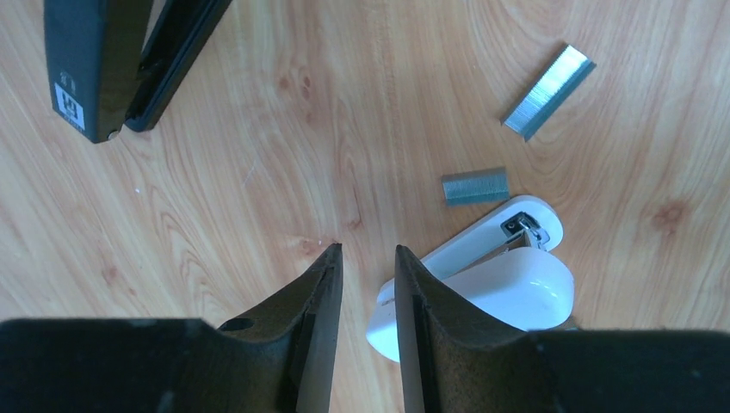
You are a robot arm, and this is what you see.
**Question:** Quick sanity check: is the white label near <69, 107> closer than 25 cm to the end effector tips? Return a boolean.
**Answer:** True

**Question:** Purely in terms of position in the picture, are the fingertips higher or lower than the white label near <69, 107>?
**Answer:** Lower

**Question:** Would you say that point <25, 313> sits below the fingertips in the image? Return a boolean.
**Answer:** True

